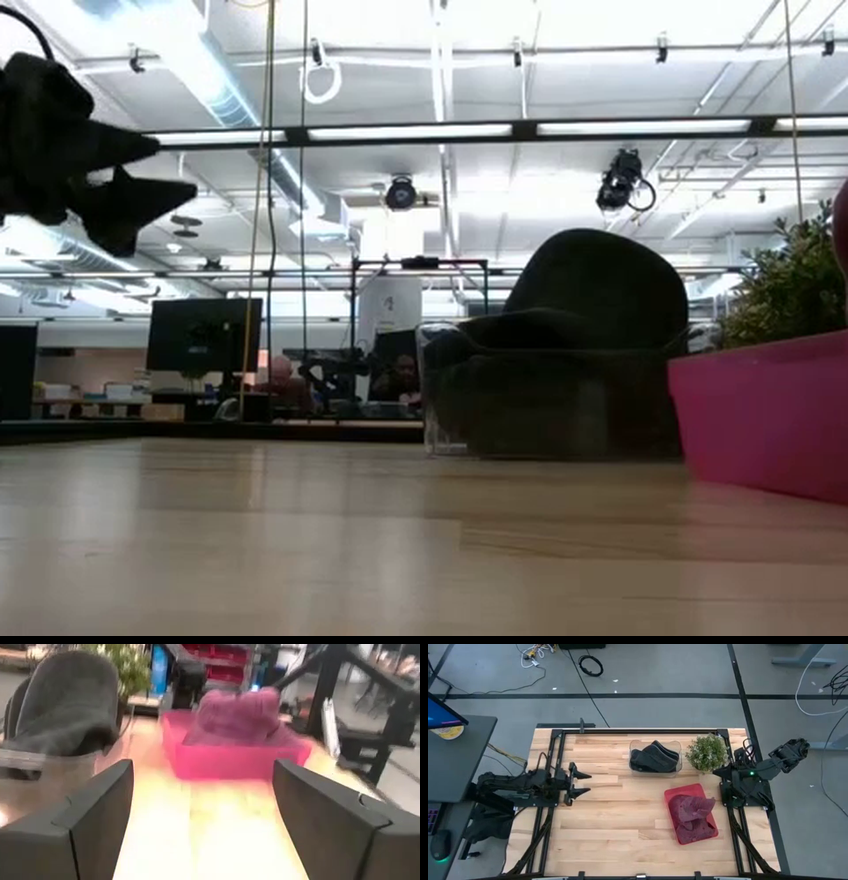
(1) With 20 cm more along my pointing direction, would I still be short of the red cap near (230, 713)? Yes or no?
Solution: yes
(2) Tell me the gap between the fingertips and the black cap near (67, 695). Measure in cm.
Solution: 31.6 cm
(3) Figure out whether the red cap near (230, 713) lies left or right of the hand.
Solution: right
